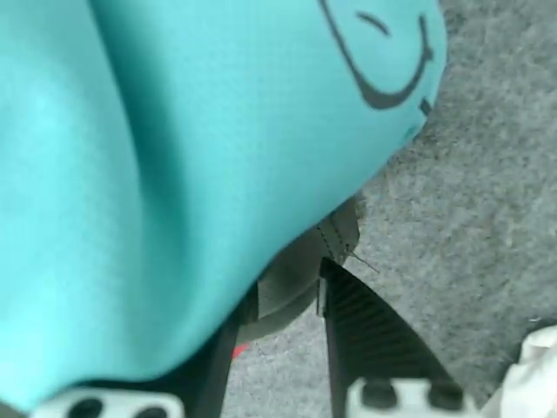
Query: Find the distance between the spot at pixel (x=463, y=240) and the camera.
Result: 0.174 m
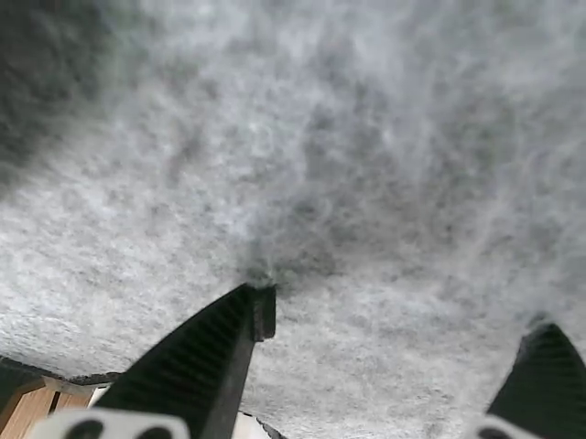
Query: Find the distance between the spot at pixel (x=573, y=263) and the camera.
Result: 0.089 m
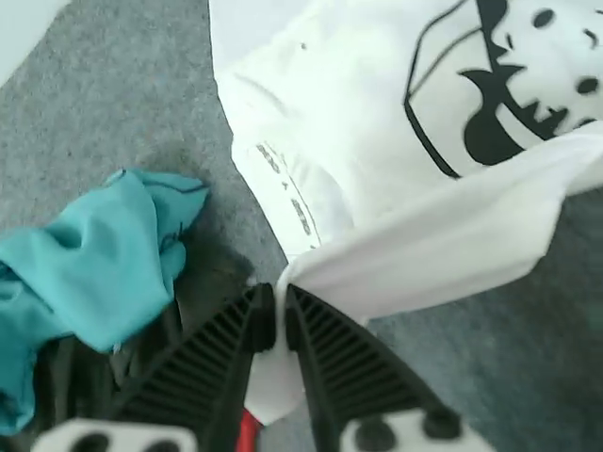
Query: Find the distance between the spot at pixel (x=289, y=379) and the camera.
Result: 0.146 m
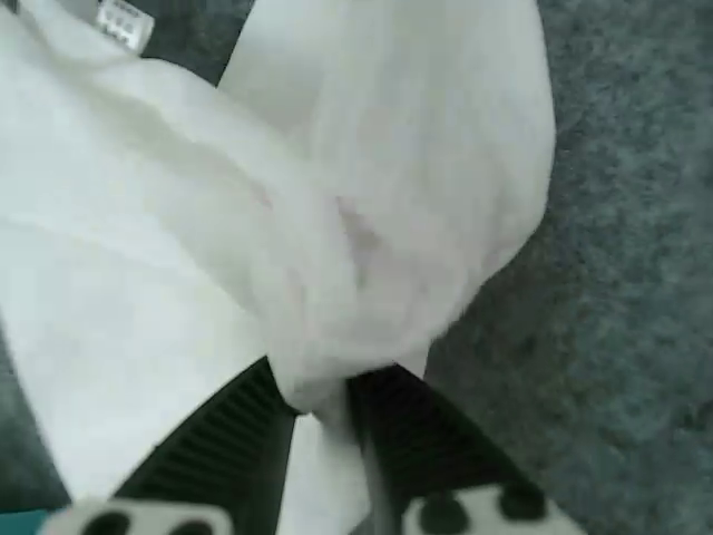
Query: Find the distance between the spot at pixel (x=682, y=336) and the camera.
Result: 0.137 m
